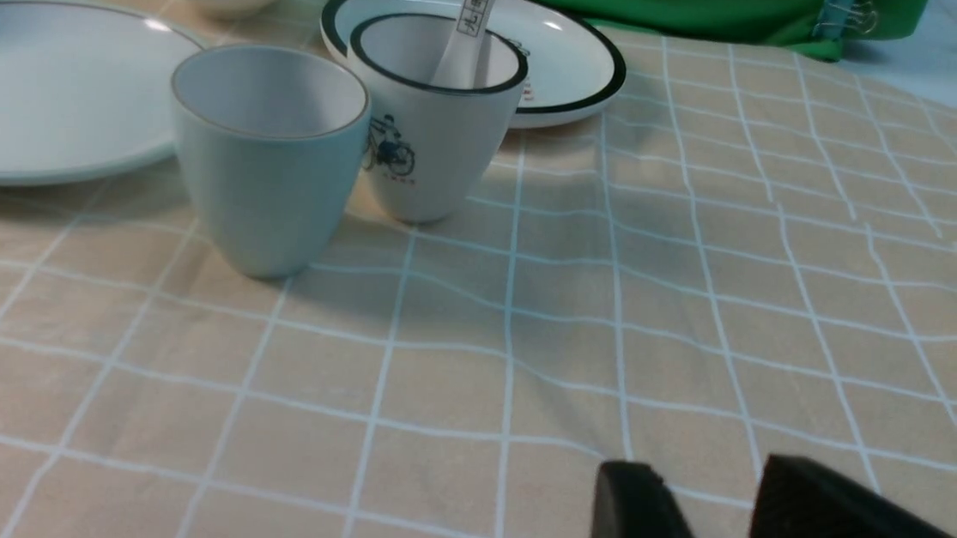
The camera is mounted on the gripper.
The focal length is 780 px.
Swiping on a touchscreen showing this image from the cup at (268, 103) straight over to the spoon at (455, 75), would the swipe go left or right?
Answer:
right
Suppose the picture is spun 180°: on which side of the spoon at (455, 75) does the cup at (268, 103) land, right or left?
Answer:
right
